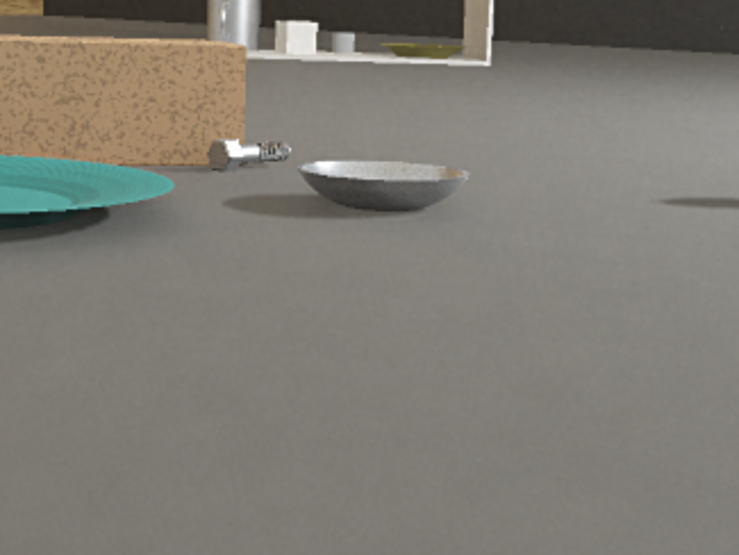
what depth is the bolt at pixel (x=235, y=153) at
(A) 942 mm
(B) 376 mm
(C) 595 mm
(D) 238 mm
A
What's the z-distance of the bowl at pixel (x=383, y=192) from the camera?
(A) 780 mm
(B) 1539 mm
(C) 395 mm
A
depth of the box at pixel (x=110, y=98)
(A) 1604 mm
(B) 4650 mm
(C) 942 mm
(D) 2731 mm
C
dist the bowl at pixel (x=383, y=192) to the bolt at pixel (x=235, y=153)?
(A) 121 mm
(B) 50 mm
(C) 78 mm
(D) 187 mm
D
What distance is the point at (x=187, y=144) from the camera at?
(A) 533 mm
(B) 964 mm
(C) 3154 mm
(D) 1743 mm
B
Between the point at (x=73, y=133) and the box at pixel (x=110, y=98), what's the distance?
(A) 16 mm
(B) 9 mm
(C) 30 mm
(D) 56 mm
C
